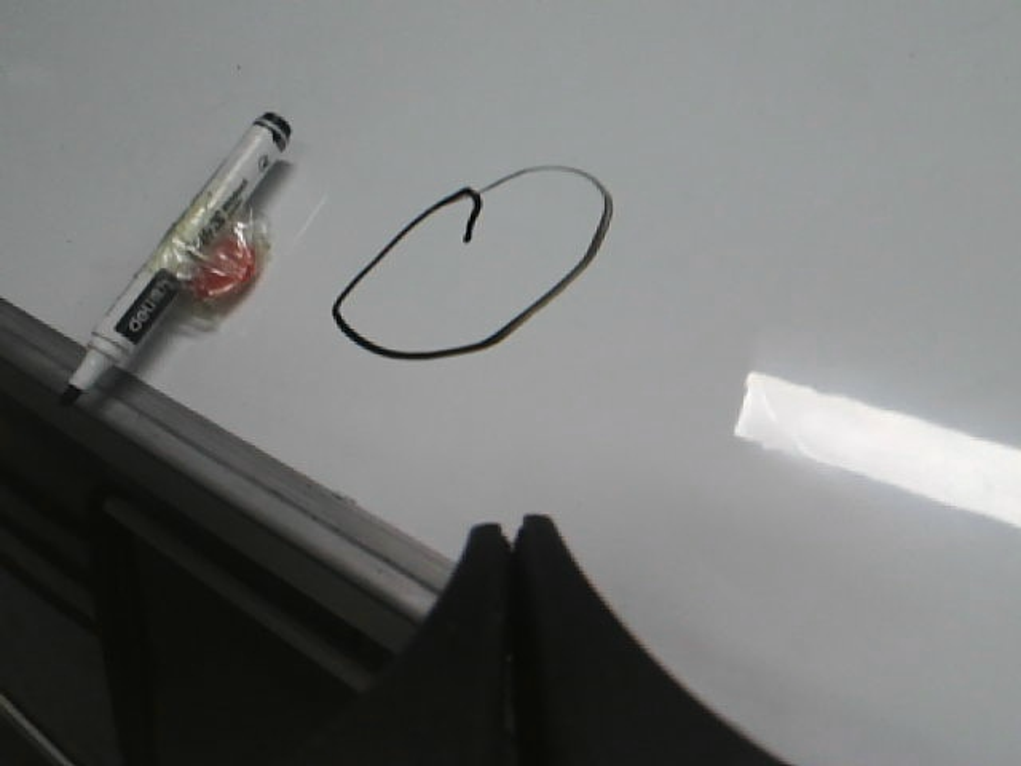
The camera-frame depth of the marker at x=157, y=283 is 28.5 centimetres.
